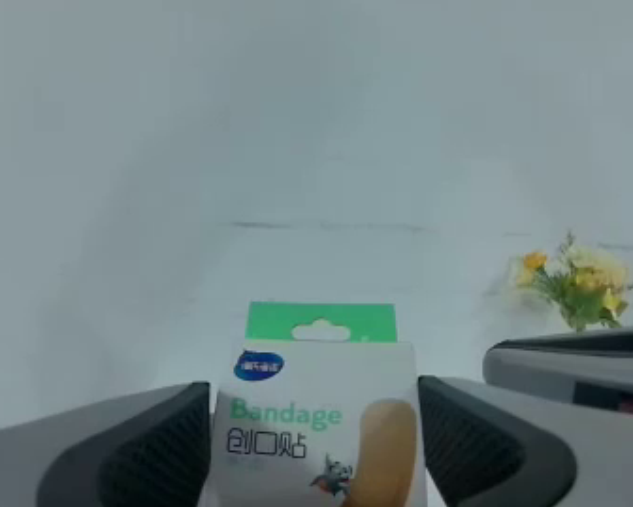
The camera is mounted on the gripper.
[INFO] more distant: the point at (379, 293) or the small green-and-white bandage package seen at (317, 489): point at (379, 293)
[INFO] the point at (110, 247) depth (cm): 46.1
[INFO] the point at (355, 178) depth (cm): 44.1
[INFO] the point at (287, 453)-to-point at (385, 6) depth gap (cm): 31.9
